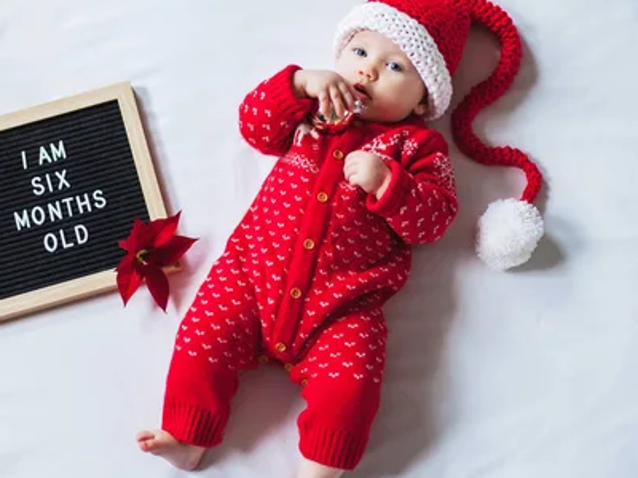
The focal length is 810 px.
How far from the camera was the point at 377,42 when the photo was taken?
115 cm

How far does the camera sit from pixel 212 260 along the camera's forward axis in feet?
3.91

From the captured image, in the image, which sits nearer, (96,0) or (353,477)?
(353,477)

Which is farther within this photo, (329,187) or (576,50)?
(576,50)

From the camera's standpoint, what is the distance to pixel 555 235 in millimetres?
1231

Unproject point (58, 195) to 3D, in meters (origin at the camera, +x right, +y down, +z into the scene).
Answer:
(-0.39, -0.07, 1.20)

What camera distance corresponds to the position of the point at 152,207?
120cm

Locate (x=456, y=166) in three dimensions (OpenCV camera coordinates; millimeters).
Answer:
(213, -112, 1268)

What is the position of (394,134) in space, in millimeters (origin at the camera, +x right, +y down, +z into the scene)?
(107, -148, 1157)

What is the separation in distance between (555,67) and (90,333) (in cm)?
84

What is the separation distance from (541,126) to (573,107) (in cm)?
6

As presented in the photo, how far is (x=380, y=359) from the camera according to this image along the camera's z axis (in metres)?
1.09

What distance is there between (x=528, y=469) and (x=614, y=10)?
0.76 m

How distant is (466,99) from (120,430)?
0.72 m

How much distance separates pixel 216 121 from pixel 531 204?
0.50 meters

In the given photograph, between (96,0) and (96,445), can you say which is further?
(96,0)

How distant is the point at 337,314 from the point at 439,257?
0.67 ft

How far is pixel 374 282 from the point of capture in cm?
111

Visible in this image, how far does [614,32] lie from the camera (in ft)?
4.43

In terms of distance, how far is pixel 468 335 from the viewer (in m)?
1.17

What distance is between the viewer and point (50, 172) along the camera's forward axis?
121 centimetres
